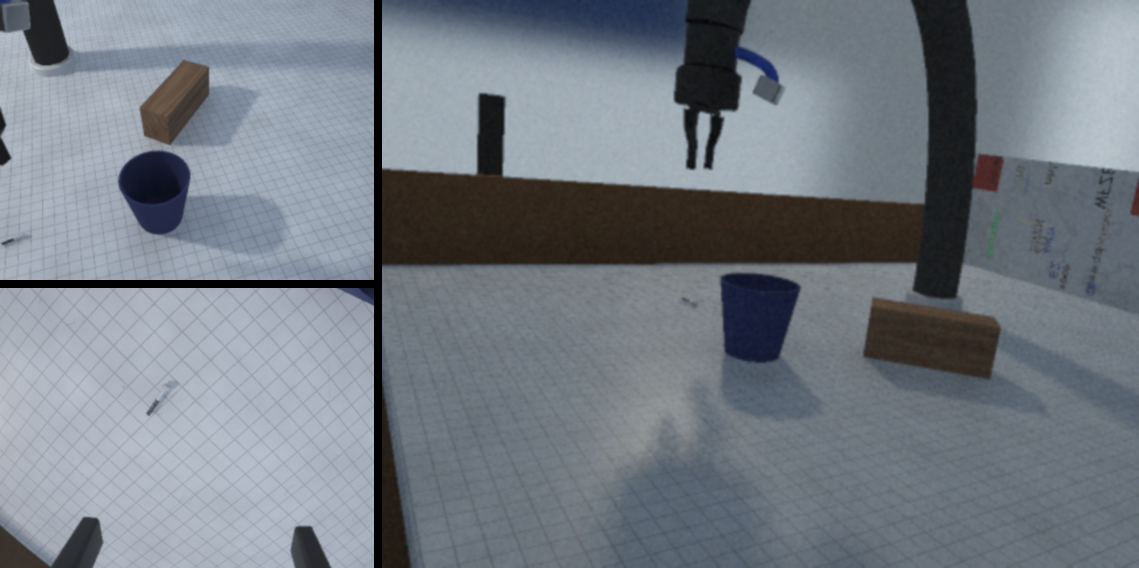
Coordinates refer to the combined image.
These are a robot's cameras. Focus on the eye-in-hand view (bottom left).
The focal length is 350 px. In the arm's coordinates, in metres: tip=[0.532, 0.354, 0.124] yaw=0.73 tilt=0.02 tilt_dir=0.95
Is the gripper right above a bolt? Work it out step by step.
Bolt: pixel (158, 398)
Spot straight below the gripper: (204, 390)
Error right in the picture ≈ -0.036 m
Error up in the picture ≈ -0.007 m
Picture right, in the arm's axes = (cos(yaw), sin(yaw)) = (cos(0.73), sin(0.73)) = (0.745, 0.667)
Picture up, in the arm's axes = (-sin(yaw), cos(yaw)) = (-0.667, 0.745)
Move = error right · picture right + error up · picture up = -0.036 · (0.745, 0.667) + (-0.007) · (-0.667, 0.745) = (-0.022, -0.029) m
Goal = tip + move = (0.532, 0.354) + (-0.022, -0.029) = (0.510, 0.325) m
Length of the move = √((-0.022)² + (-0.029)²) = 0.036 m
Lined up (within 0.02 m)? 0.036 ≥ 0.02, so no
